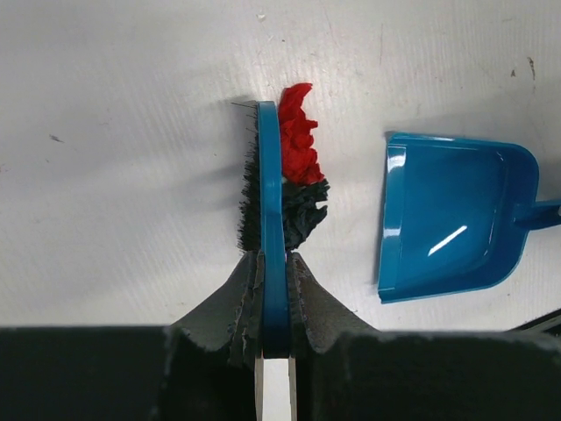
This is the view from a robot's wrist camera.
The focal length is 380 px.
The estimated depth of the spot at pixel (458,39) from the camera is 0.25 m.
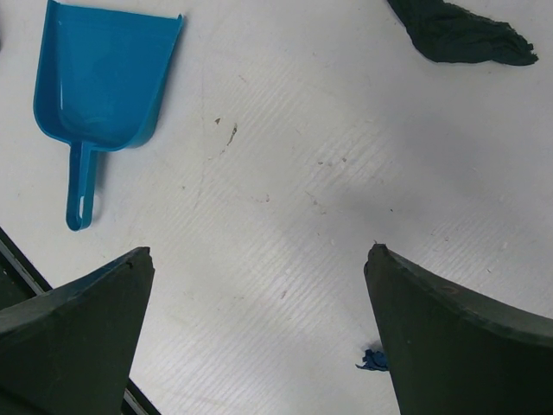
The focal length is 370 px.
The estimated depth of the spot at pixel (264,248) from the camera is 0.28 m.
